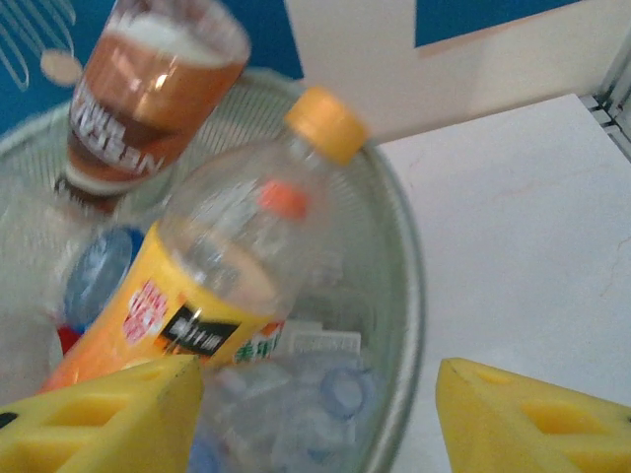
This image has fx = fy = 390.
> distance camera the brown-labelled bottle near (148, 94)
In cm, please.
16.4cm
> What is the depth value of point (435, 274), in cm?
42.0cm
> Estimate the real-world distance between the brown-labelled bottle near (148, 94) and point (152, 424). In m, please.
0.141m
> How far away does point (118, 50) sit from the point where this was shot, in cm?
15.8cm
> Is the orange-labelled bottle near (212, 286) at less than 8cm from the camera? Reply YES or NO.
NO
